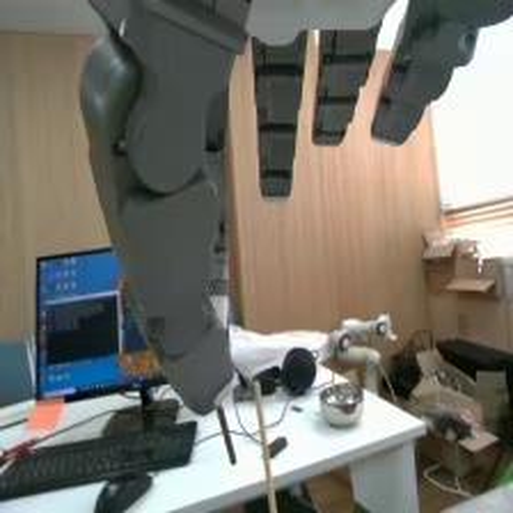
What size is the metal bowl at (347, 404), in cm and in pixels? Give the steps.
Physical span: about 9.9 cm
Edges: (321, 404), (362, 404)
Span in the image = 362 - 321 = 41 px
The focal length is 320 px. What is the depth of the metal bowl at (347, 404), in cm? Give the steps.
Distance = focal length * physical span / span in the image = 320 * 9.9 / 41 = 77.3 cm
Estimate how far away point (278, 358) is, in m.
1.07
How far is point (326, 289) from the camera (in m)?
2.77
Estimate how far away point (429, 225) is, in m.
3.23
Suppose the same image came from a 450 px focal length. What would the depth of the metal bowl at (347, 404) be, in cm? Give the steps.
Distance = focal length * physical span / span in the image = 450 * 9.9 / 41 = 108.7 cm
